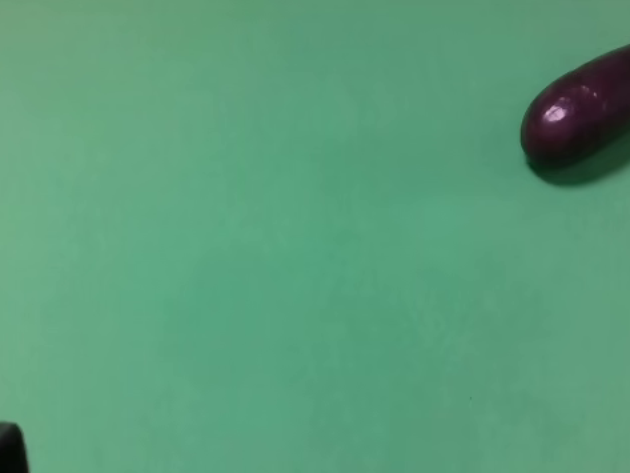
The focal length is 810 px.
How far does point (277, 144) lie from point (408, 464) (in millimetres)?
192

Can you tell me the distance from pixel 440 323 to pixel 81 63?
0.266 metres

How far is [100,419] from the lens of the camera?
366 mm

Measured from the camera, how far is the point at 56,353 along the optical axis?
0.384 metres

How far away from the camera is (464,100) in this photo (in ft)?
1.555

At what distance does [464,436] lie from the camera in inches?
14.28

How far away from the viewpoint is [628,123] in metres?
0.434

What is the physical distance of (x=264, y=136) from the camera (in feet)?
1.507

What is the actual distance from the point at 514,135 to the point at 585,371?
0.472ft

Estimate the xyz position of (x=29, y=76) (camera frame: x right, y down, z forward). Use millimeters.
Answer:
(-169, -94, 483)

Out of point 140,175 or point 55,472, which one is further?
point 140,175

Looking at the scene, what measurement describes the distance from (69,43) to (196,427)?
26.2cm

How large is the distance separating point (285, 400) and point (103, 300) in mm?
106

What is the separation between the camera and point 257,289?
404 mm

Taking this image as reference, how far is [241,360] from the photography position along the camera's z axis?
38.3cm

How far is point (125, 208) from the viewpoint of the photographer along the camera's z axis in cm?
43.1

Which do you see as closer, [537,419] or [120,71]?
[537,419]

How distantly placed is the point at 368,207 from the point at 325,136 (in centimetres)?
5.4

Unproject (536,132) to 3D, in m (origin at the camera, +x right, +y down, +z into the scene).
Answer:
(0.114, -0.053, 0.423)

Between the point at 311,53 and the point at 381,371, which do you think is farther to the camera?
the point at 311,53

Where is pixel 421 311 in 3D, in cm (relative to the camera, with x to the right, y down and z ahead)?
(5.2, 3.7, 39.8)
